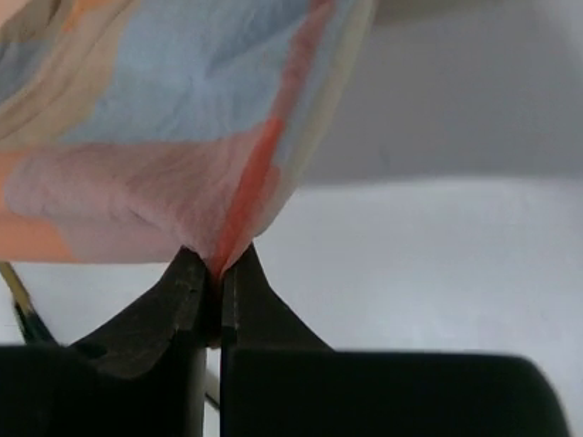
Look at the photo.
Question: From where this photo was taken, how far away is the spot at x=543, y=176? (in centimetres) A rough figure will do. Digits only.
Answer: 23

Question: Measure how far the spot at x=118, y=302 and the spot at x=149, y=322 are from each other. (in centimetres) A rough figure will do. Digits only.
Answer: 40

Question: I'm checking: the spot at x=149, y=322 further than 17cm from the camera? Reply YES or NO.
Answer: NO

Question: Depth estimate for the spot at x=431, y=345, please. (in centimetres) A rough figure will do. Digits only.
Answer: 29

